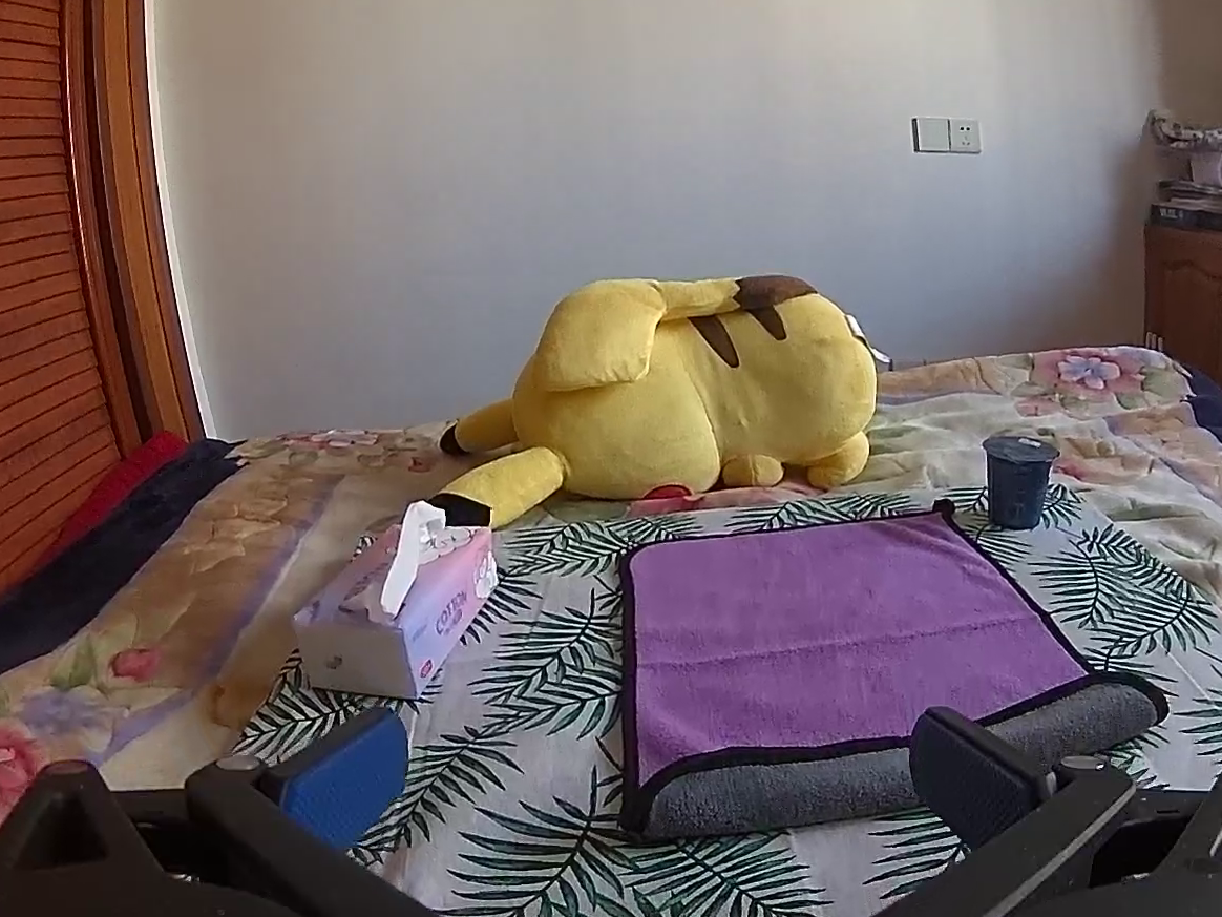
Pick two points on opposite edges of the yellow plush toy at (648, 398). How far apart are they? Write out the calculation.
Real size ≈ 21.2 cm
Opposite edges: (635, 279), (659, 487)
Size in the image = √((659 − 635)² + (487 − 279)²) = 209 px
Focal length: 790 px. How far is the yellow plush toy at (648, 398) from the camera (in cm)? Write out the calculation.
Distance = focal length × real size ÷ size in the image = 790 × 21.2 ÷ 209 = 80.1 cm
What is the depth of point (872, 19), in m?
1.44
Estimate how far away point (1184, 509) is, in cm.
64.4
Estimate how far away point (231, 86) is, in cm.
142.7
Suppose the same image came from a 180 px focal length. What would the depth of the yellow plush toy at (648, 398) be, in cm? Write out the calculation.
Distance = focal length × real size ÷ size in the image = 180 × 21.2 ÷ 209 = 18.3 cm
